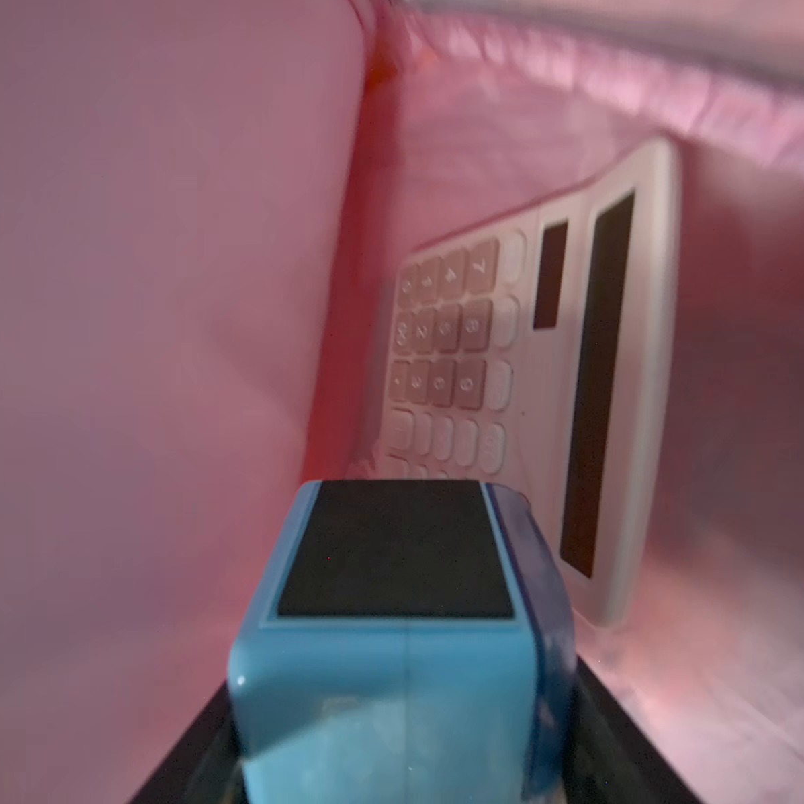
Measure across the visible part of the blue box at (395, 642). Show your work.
Real span ≈ 5.0 cm
Edge pixels: (235, 642), (573, 642)
Span in the image = 573 - 235 = 338 px
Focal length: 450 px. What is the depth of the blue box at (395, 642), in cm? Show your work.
Distance from the camera = focal length · real span / span in the image = 450 · 5.0 / 338 = 6.7 cm
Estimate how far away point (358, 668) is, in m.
0.064
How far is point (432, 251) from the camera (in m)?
0.191
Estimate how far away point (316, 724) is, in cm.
6.5
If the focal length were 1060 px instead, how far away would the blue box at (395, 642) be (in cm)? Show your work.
Distance from the camera = focal length · real span / span in the image = 1060 · 5.0 / 338 = 15.7 cm
